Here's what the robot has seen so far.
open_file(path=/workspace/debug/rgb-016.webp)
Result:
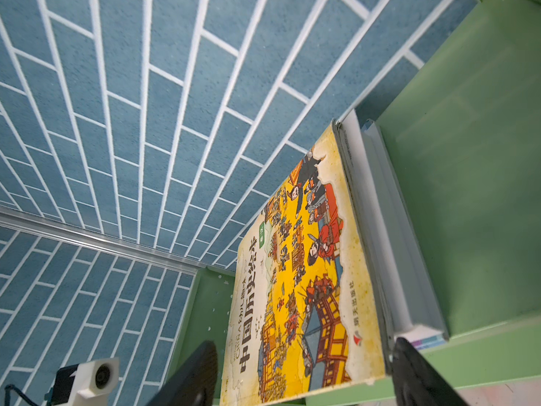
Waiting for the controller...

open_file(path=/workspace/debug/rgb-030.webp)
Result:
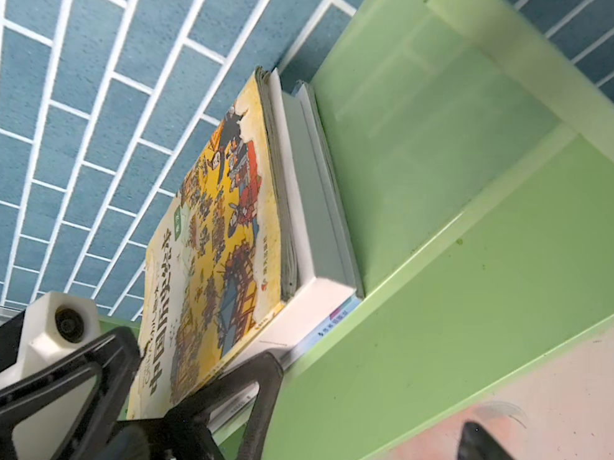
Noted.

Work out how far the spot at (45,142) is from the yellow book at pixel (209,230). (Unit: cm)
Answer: 23.8 centimeters
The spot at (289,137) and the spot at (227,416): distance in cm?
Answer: 16.0 centimeters
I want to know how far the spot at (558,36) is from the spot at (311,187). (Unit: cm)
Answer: 26.6 centimeters
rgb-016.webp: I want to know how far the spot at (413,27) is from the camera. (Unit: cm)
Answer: 19.9 centimeters
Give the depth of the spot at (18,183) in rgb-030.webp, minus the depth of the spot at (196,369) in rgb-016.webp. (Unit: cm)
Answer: 37.5 centimeters
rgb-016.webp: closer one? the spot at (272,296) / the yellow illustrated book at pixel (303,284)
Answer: the yellow illustrated book at pixel (303,284)
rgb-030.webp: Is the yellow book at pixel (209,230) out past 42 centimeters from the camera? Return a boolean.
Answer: false
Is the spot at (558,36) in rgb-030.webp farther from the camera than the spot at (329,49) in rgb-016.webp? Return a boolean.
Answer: true
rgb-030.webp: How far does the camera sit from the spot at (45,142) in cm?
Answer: 40.8 centimeters
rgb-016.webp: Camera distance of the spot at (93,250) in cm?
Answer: 69.5 centimeters
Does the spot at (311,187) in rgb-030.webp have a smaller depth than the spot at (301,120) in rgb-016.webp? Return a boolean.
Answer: true
